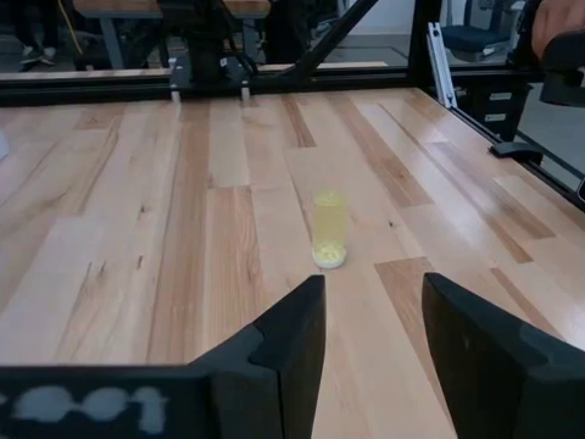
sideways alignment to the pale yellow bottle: Left by 2.1 centimetres
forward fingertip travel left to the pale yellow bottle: 17.4 centimetres
